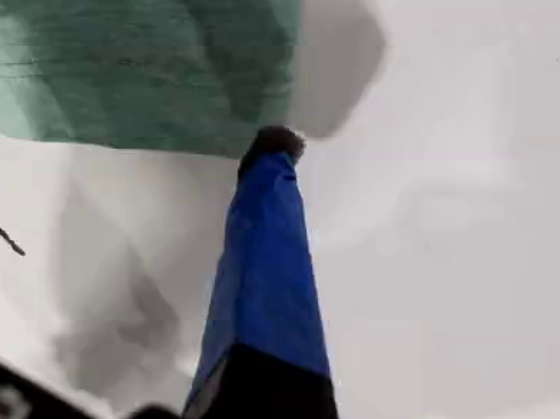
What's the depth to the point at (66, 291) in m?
0.267 m.

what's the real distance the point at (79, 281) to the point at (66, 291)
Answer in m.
0.009 m.

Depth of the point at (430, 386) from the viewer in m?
0.257 m.

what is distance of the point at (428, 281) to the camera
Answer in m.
0.228 m.

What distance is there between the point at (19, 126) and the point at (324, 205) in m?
0.097 m.

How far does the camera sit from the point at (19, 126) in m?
0.211 m.

